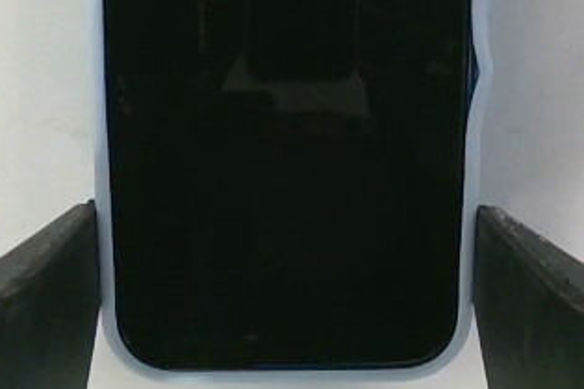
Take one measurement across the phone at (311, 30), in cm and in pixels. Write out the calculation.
Actual size ≈ 6.9 cm
Endpoints: (102, 30), (468, 30)
Apparent size = 468 − 102 = 366 px
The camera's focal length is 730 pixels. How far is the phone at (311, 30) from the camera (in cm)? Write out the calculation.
Distance from the camera = focal length × actual size / apparent size = 730 × 6.9 / 366 = 13.8 cm
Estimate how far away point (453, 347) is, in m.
0.14
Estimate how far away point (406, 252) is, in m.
0.14
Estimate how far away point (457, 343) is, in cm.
14.5
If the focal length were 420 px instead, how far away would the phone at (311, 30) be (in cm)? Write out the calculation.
Distance from the camera = focal length × actual size / apparent size = 420 × 6.9 / 366 = 7.9 cm
